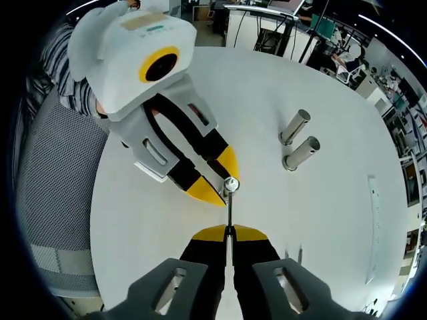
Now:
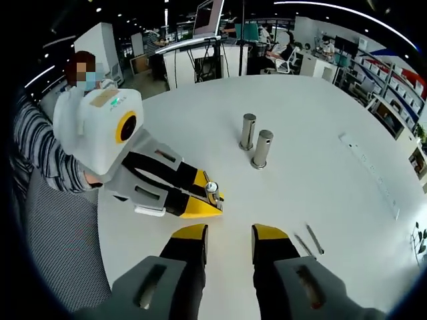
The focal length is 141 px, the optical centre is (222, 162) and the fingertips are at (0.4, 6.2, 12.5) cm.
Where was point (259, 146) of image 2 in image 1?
[300, 150]
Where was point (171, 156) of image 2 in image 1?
[205, 117]
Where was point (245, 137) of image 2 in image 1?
[289, 130]
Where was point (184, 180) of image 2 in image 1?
[208, 150]
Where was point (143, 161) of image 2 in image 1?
[170, 110]
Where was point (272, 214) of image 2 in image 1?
[277, 223]
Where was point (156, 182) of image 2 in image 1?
[171, 143]
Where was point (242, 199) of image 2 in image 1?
[258, 194]
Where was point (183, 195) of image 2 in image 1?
[195, 171]
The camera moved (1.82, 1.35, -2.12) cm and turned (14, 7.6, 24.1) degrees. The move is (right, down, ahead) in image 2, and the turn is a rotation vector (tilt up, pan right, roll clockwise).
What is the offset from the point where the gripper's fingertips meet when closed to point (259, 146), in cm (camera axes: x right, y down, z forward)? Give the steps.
In image 1: (300, 150)
Lens distortion: too large to triangulate
Estimated depth ≈ 19.3 cm
Right of the camera ≈ 5.2 cm
Down from the camera ≈ -2.3 cm
From the fingertips = (right, down, depth) - fingertips = (5.2, -2.3, 19.3) - (0.4, 6.2, 12.5) = (4.8, -8.5, 6.8) cm
Between the fingers? no
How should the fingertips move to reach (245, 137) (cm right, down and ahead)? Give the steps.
In image 1: (289, 130)
Lens distortion: too large to triangulate
Estimated depth ≈ 22.8 cm
Right of the camera ≈ 3.8 cm
Down from the camera ≈ -4.3 cm
From the fingertips = (right, down, depth) - fingertips = (3.8, -4.3, 22.8) - (0.4, 6.2, 12.5) = (3.4, -10.5, 10.3) cm
Between the fingers? no
